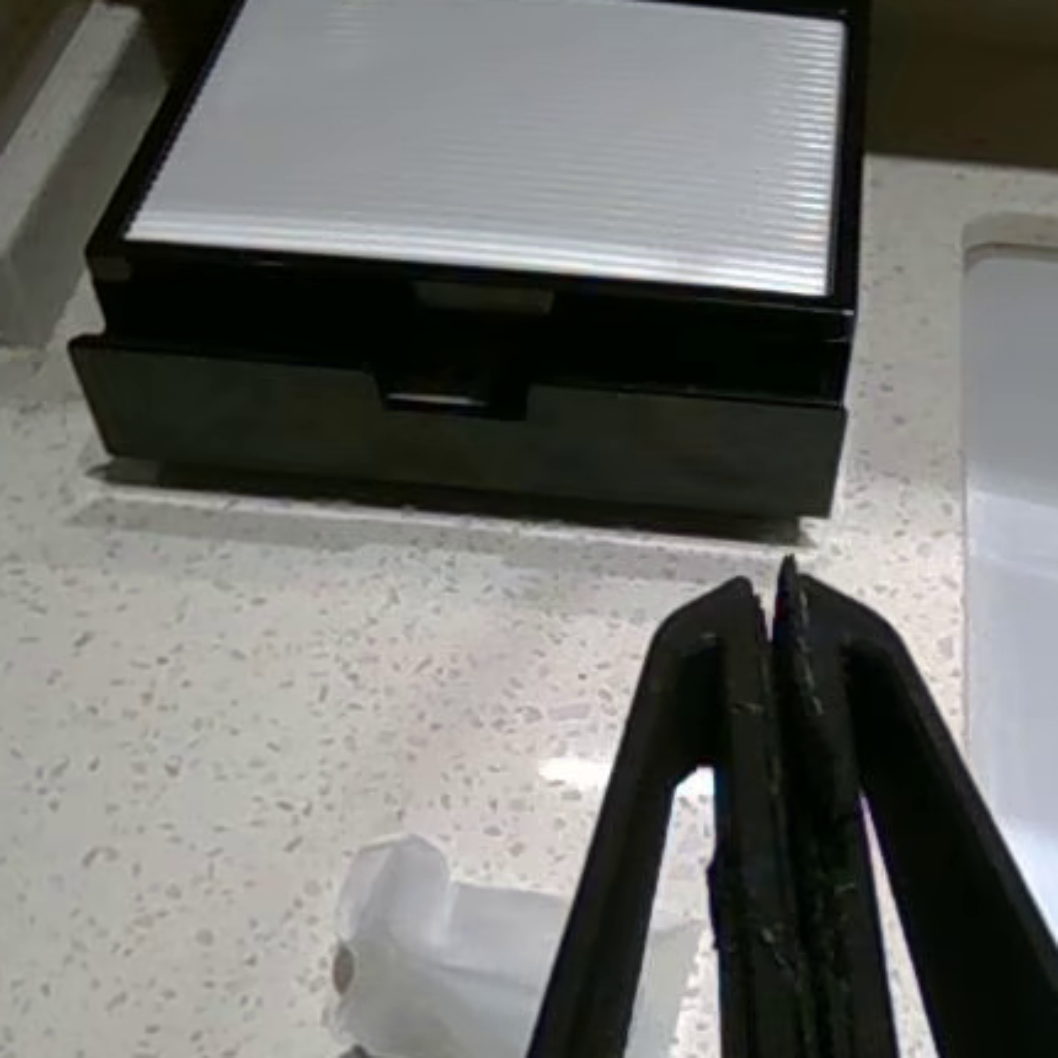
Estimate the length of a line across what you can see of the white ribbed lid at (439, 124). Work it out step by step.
True size ~ 19.5 cm
Edge pixels: (196, 104), (833, 157)
Size in the image = sqrt((833 - 196)**2 + (157 - 104)**2) = 639 px
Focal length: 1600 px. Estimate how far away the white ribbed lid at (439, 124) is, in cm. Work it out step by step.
Depth = focal length * true size / size in the image = 1600 * 19.5 / 639 = 48.8 cm
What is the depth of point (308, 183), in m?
0.464
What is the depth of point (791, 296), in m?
0.436
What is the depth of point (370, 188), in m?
0.462
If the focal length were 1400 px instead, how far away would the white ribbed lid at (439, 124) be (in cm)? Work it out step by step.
Depth = focal length * true size / size in the image = 1400 * 19.5 / 639 = 42.7 cm
